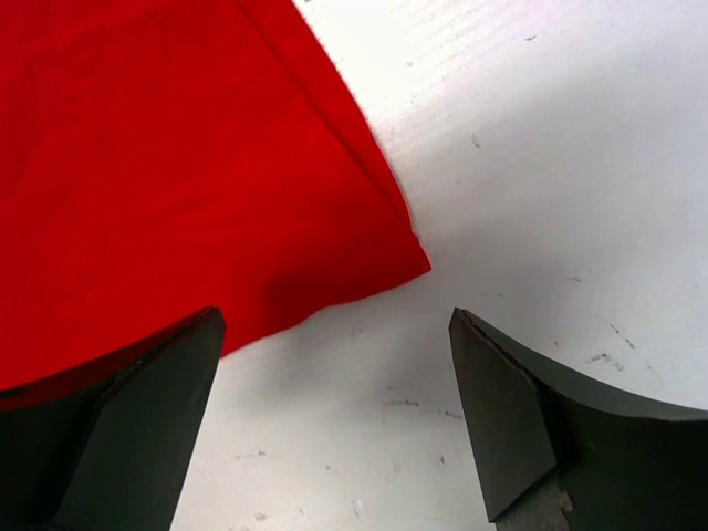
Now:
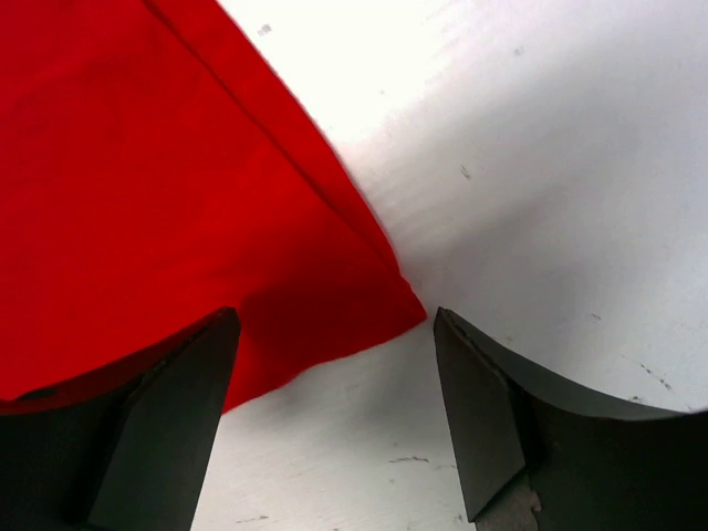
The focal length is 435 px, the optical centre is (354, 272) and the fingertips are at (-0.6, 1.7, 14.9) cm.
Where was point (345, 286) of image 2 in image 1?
[361, 235]
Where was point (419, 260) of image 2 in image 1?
[428, 217]
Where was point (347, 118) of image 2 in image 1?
[376, 84]
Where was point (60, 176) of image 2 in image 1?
[107, 116]
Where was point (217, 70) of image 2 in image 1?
[265, 30]
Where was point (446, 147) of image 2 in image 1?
[461, 117]
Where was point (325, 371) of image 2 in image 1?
[333, 314]
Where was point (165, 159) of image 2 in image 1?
[208, 107]
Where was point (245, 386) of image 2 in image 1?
[255, 326]
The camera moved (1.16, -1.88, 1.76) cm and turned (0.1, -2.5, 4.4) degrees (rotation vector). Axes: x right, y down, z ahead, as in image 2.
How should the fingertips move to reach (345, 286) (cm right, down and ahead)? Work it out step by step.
Match in image 1: (361, 235)
Lens distortion: small
With the camera's turn undone = (361, 235) rotated by (-0.1, 2.5, -4.4) degrees = (377, 235)
Disparity in y = 235 - 286 = -51 px
Pixels from centre = 235 - 272 = -37 px
Depth = (focal length * move down - pixels from centre * move ahead) / disparity = (435 * (-1.88) - (-37) * 1.76) / (-51) = (-817.8 - (-65.12)) / (-51) = -752.68 / (-51) = 14.8 cm
Right of the camera = (x - centre x) * depth / focal length = (345 - 354) * 14.8 / 435 = -0.3 cm
Down from the camera = (y - centre y) * depth / focal length = (286 - 272) * 14.8 / 435 = 0.5 cm
From the fingertips = (right, down, depth) - fingertips = (-0.3, 0.5, 14.8) - (-0.6, 1.7, 14.9) = (0.3, -1.2, -0.1) cm
Would closing now pinch that exact spot? maybe
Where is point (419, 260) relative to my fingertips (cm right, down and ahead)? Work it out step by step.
Match in image 1: (428, 217)
Lens distortion: small
With the camera's turn undone = (428, 217) rotated by (-0.1, 2.5, -4.4) degrees = (443, 211)
Disparity in y = 211 - 260 = -49 px
Pixels from centre = 211 - 272 = -61 px
Depth = (focal length * move down - pixels from centre * move ahead) / disparity = (435 * (-1.88) - (-61) * 1.76) / (-49) = (-817.8 - (-107.36)) / (-49) = -710.44 / (-49) = 14.5 cm
Right of the camera = (x - centre x) * depth / focal length = (419 - 354) * 14.5 / 435 = 2.2 cm
Down from the camera = (y - centre y) * depth / focal length = (260 - 272) * 14.5 / 435 = -0.4 cm
From the fingertips = (right, down, depth) - fingertips = (2.2, -0.4, 14.5) - (-0.6, 1.7, 14.9) = (2.8, -2.1, -0.4) cm
Would closing now pinch that exact spot? maybe
